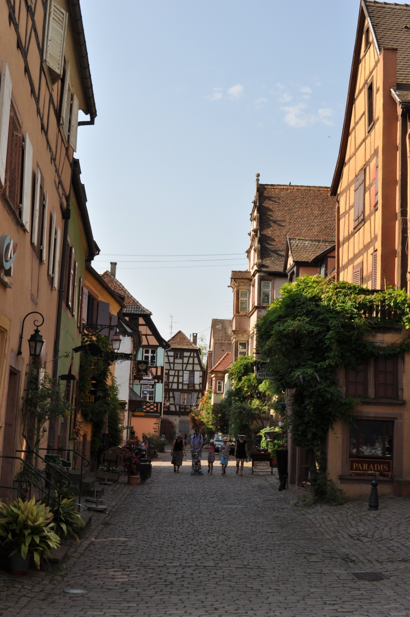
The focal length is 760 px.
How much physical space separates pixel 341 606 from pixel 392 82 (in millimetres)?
18399

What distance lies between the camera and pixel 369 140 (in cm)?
2408

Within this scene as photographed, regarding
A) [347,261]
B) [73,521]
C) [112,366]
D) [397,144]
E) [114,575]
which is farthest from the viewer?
[112,366]

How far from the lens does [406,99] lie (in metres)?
22.0

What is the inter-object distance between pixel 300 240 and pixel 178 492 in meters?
21.3

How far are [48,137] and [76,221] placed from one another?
619 cm

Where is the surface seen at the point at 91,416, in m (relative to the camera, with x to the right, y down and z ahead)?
(-3.67, 3.48, 24.42)

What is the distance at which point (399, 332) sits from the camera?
19625 millimetres

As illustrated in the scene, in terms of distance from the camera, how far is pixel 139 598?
8438 millimetres

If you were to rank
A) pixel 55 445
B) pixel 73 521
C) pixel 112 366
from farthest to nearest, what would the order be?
pixel 112 366, pixel 55 445, pixel 73 521

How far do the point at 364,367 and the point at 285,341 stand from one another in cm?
216

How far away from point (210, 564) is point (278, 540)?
9.28 ft

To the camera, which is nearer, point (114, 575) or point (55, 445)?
point (114, 575)

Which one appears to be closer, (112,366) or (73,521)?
(73,521)

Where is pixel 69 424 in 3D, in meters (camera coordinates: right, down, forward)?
(-3.66, 3.12, 20.42)

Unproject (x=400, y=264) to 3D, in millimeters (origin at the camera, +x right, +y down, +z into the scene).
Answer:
(5491, -1248, 21281)

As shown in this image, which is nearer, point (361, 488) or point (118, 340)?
point (361, 488)

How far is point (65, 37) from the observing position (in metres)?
13.1

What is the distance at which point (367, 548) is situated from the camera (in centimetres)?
1256

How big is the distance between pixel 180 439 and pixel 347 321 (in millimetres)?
12998

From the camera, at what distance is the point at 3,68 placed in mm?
8555

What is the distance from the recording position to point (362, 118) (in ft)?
82.6

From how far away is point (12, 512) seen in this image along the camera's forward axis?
889cm
